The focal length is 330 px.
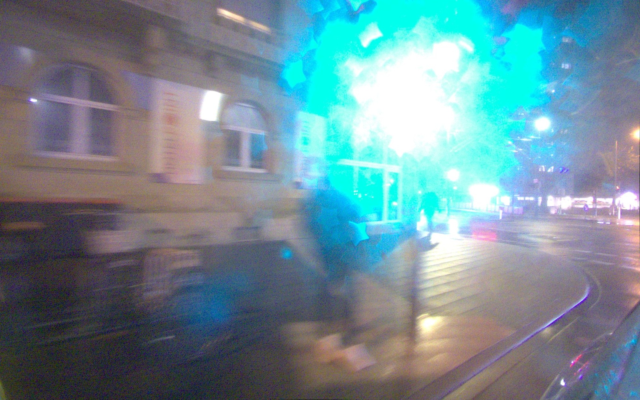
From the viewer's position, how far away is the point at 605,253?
9572 mm

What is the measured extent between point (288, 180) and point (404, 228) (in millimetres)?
5730

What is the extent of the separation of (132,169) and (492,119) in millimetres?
72817

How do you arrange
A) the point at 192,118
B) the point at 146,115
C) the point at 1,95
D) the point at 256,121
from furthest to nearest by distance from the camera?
1. the point at 256,121
2. the point at 192,118
3. the point at 146,115
4. the point at 1,95

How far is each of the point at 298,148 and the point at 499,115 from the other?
6957 centimetres

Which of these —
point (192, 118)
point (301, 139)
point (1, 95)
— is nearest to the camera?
point (1, 95)

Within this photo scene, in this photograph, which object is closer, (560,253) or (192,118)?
(192,118)

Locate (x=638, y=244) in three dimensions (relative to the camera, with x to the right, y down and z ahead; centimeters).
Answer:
(1110, 161, 1138)

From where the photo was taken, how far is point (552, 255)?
863cm

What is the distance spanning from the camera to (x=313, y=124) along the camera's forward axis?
10.0 metres

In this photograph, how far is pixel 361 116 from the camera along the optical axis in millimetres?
3757

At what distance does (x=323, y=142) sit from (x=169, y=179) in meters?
4.72

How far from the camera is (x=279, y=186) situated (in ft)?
30.6

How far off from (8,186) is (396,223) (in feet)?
37.0

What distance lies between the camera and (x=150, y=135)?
718cm

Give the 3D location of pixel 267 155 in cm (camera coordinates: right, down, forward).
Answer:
(-136, -111, 935)

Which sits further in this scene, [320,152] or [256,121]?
[320,152]

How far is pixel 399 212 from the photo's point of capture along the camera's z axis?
1319 centimetres

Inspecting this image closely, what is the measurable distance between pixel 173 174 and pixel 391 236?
7.01 m

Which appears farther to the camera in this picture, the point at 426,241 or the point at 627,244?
the point at 627,244

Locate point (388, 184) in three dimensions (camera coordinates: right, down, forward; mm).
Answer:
(2814, -436, 12735)

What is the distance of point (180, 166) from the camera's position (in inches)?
300

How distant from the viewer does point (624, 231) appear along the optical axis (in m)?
15.7
